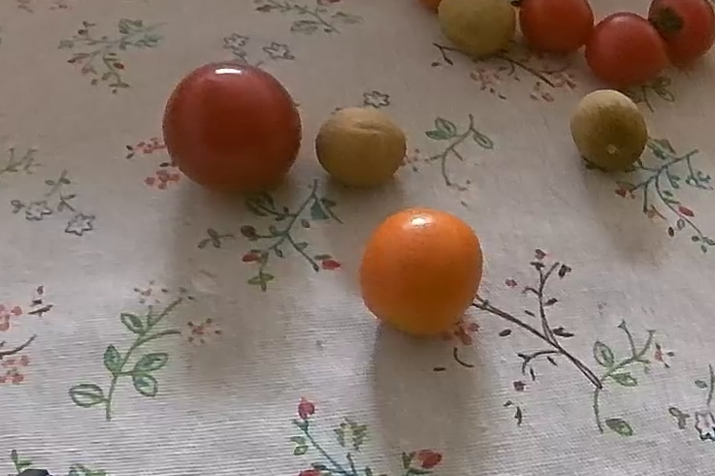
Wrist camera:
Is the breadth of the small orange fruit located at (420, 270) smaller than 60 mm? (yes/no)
yes
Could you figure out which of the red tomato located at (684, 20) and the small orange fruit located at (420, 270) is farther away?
The red tomato, it's more distant.
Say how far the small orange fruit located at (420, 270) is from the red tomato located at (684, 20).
Close to 16.5 cm.
